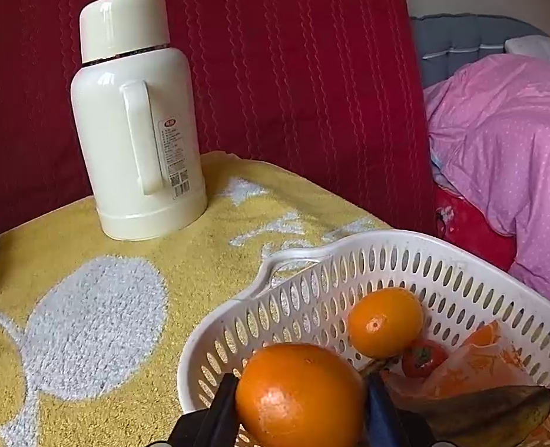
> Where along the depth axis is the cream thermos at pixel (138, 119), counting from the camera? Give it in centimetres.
27.2 centimetres
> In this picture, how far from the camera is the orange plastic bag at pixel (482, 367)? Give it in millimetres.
136 millimetres
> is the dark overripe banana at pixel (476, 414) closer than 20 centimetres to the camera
yep
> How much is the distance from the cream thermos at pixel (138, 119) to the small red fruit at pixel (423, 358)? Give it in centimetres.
26.7 centimetres
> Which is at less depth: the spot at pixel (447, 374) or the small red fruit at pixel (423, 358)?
the spot at pixel (447, 374)
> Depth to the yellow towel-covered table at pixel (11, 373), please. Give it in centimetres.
20.4 centimetres
